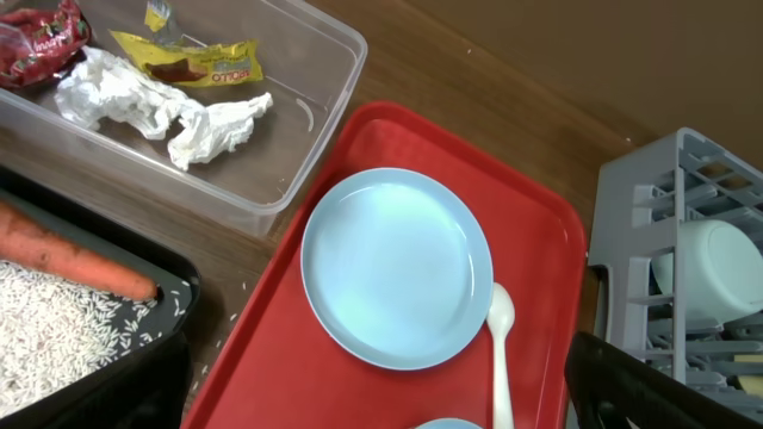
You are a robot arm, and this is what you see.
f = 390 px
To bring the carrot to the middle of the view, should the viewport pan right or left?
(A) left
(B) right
A

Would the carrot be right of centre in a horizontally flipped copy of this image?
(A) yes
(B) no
A

